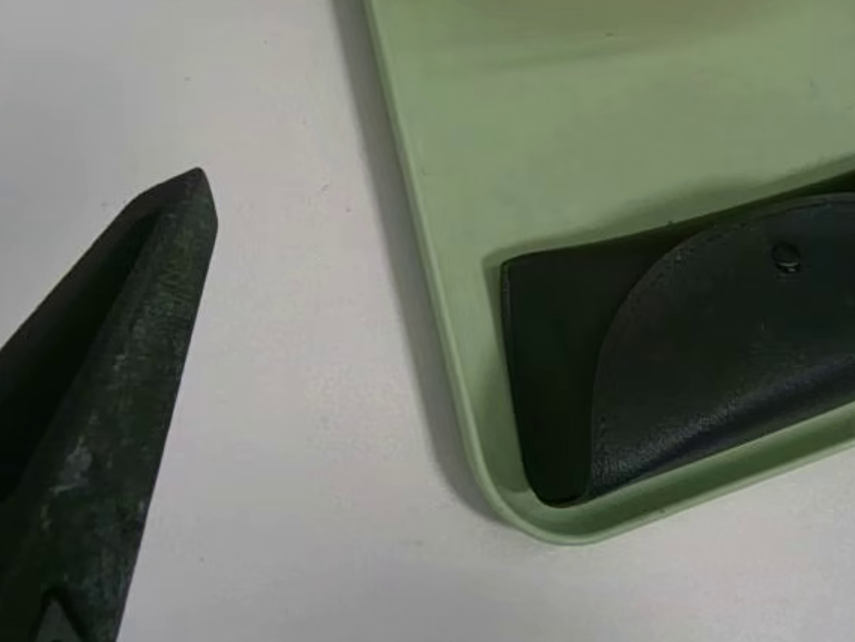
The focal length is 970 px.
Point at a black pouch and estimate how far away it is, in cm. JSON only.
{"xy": [708, 328], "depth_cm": 27.8}
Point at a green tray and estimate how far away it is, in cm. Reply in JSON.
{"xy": [613, 107], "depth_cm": 31.5}
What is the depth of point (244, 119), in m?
0.28
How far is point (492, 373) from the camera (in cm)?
28.9
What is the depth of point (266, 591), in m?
0.26
